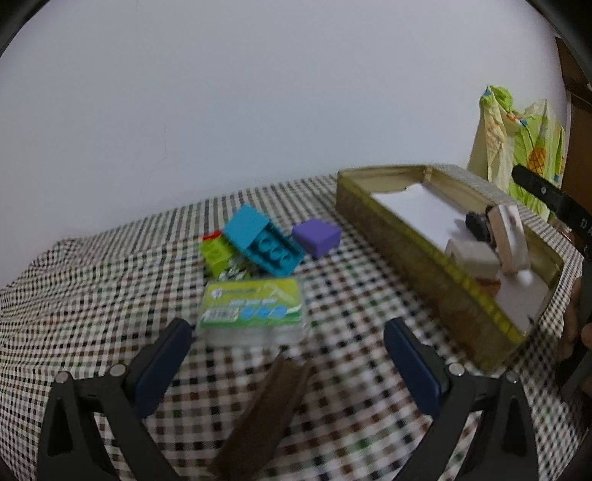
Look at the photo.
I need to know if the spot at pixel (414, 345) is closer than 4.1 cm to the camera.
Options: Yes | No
No

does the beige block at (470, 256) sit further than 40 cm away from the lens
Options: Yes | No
No

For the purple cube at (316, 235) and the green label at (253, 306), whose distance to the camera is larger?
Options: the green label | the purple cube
the purple cube

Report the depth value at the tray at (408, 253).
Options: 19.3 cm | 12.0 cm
19.3 cm

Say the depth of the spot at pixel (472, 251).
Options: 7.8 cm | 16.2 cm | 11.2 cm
16.2 cm

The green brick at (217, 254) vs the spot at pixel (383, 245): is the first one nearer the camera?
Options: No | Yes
Yes

